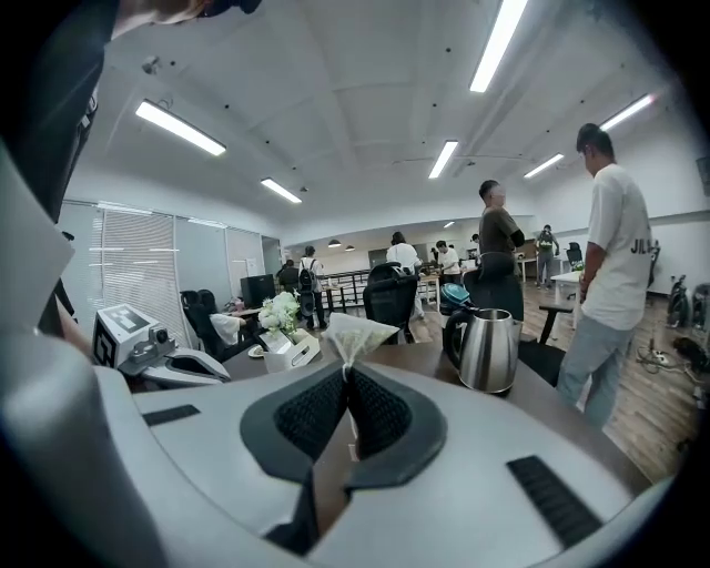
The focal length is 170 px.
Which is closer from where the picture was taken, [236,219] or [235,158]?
[235,158]

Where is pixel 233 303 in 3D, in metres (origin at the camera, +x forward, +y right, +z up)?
(2.288, -1.853, -0.364)

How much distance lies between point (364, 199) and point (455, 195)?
8.508 feet

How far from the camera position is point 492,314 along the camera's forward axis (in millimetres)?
360

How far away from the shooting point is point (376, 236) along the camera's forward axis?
5.173 metres

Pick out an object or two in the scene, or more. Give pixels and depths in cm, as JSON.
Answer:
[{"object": "pale tea bag", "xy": [355, 334], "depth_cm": 12.2}]

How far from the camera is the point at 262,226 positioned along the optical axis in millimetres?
4087

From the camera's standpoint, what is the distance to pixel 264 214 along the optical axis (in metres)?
4.166

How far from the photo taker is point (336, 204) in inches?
178.22

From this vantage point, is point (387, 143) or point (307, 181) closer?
point (387, 143)

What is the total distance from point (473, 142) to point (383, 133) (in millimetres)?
1938

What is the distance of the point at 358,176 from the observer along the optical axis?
4235 millimetres

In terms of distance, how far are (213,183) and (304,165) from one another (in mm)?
2089

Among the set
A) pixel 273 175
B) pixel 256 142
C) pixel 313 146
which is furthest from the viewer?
pixel 273 175

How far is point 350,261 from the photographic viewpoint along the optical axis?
547.5cm

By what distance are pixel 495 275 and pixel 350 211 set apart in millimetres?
4159

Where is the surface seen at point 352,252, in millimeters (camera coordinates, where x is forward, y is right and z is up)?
(5451, -10, 911)

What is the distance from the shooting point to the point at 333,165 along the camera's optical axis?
12.042 feet
